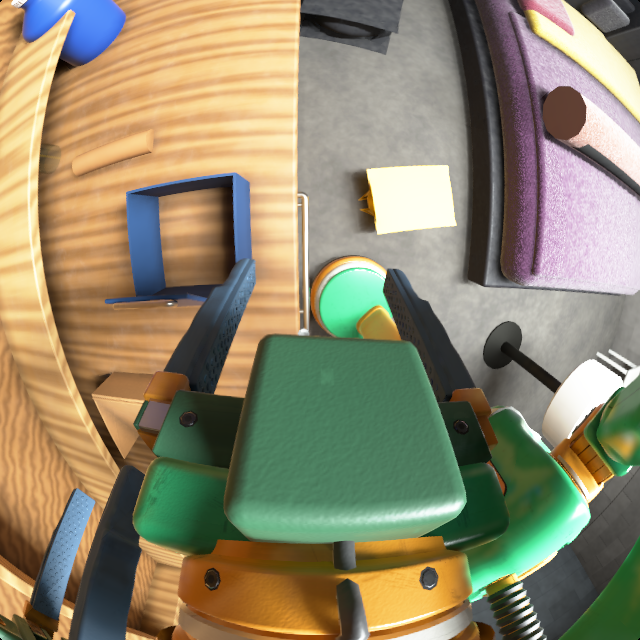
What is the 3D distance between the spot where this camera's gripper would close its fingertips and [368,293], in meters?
1.05

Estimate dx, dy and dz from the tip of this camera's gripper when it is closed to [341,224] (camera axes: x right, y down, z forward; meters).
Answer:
(0.104, -0.437, 1.099)

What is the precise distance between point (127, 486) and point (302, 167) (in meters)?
1.34

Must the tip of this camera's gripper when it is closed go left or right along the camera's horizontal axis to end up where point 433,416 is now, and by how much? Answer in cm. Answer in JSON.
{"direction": "right", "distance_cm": 1.7}

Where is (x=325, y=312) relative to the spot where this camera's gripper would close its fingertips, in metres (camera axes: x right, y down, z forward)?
(0.024, -0.005, 1.040)

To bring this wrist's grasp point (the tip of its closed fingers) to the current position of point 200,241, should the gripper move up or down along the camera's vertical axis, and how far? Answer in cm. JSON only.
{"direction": "up", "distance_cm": 11.1}

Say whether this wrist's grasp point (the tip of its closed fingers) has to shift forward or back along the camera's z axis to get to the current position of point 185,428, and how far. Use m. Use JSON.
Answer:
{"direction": "back", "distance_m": 0.112}

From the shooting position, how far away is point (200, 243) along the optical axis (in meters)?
0.44

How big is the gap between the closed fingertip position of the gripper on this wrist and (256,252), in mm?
318

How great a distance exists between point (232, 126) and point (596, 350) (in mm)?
3322

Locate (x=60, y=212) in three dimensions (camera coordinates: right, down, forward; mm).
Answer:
(-581, -241, 375)

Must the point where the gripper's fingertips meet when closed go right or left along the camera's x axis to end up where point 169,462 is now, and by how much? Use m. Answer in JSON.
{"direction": "left", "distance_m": 0.032}

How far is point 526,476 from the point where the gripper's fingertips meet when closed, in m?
0.27

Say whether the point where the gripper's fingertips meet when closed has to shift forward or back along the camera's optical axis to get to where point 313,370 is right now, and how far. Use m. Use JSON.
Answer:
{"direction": "back", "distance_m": 0.123}

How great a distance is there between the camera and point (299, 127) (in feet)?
3.55

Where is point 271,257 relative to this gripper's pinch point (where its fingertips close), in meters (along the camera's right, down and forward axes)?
(-0.084, -0.080, 0.290)

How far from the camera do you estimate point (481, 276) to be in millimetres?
1201

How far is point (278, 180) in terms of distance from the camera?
1.347 feet

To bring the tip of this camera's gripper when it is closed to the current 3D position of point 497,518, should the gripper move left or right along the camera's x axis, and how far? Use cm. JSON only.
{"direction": "right", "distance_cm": 3.7}

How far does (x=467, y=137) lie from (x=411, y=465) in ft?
5.56
